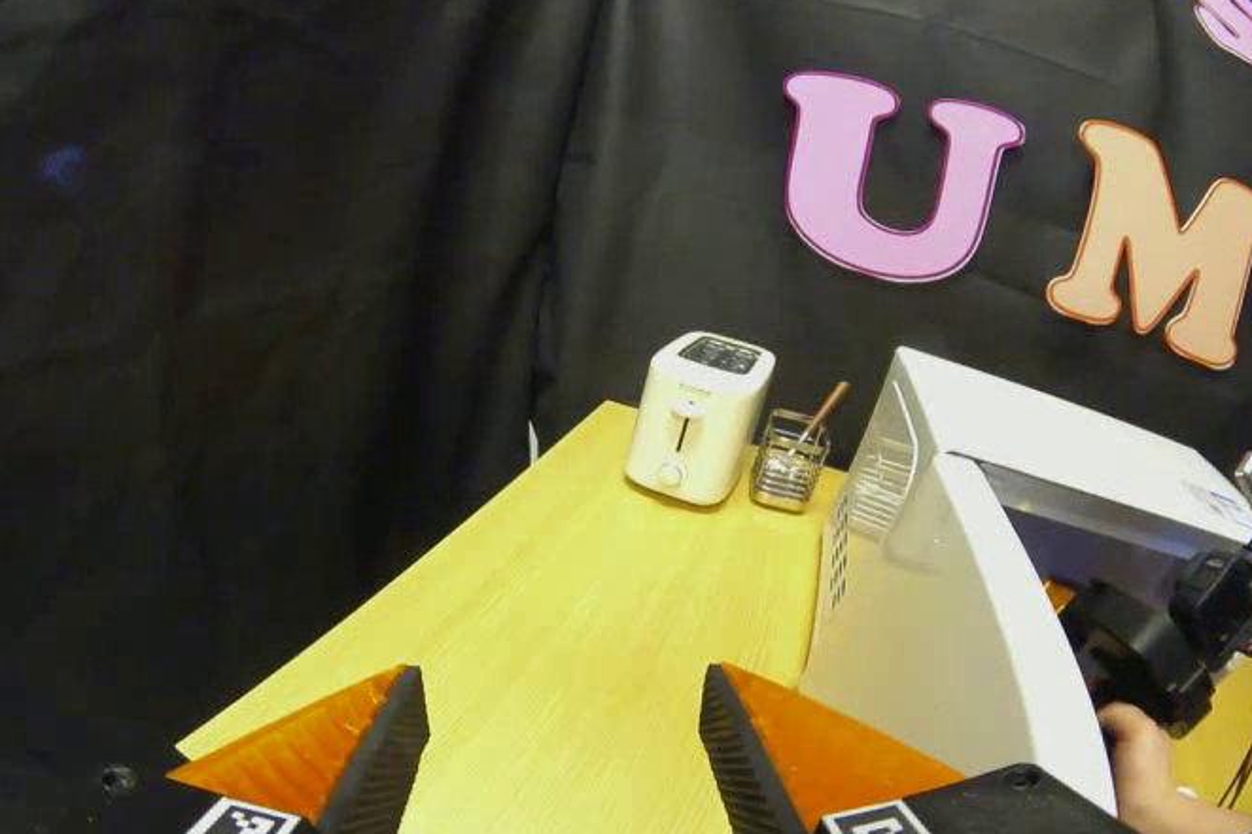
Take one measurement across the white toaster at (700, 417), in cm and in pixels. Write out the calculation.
Actual size ~ 12.5 cm
Opposite edges: (642, 401), (753, 432)
Size in the image = sqrt((753 - 642)**2 + (432 - 401)**2) = 115 px
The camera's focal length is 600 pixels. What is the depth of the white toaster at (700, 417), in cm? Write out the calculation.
Depth = focal length * actual size / size in the image = 600 * 12.5 / 115 = 65.2 cm
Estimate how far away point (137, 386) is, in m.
0.384
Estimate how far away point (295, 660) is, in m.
0.358
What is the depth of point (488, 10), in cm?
58.7
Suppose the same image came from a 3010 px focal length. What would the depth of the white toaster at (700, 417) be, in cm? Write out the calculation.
Depth = focal length * actual size / size in the image = 3010 * 12.5 / 115 = 327.2 cm
